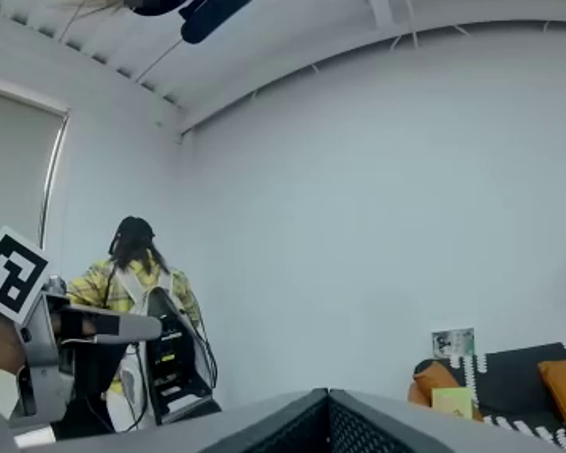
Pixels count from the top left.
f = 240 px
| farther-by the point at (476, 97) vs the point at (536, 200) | 287 millimetres |
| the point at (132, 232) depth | 1085 millimetres |
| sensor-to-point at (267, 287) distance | 1585 millimetres |
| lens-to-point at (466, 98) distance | 1168 millimetres |
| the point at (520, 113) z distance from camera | 975 millimetres |
